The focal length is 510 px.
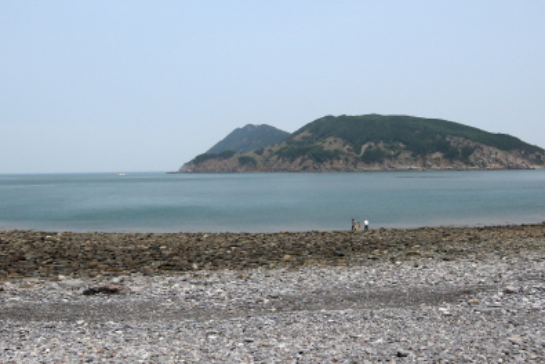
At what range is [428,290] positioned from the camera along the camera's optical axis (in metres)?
14.6

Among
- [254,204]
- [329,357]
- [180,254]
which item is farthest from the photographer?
[254,204]

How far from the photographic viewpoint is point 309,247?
2464 centimetres

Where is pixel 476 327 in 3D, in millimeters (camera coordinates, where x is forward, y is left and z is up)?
(10824, -4090, -2945)

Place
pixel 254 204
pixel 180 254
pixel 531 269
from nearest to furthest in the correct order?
pixel 531 269 < pixel 180 254 < pixel 254 204

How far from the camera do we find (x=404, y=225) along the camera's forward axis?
41949 millimetres

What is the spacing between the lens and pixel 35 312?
1211cm

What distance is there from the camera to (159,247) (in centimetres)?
2447

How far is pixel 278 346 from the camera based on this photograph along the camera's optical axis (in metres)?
9.53

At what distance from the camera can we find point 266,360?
8801 mm

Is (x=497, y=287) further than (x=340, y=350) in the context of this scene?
Yes

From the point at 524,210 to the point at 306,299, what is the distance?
48.7 metres

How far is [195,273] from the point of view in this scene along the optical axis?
59.0ft

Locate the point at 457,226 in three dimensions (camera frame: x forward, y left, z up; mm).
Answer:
(39857, -13752, -3376)

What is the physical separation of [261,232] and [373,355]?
2789 cm

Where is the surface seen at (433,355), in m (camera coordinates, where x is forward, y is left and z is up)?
(9.16, -2.74, -2.98)

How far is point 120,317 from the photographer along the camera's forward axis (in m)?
11.7

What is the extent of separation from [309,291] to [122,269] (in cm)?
752

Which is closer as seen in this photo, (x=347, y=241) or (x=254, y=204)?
(x=347, y=241)

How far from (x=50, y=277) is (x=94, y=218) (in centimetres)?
3488

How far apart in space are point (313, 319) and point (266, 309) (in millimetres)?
1499

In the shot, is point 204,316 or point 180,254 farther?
point 180,254

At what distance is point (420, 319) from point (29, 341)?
8060 mm
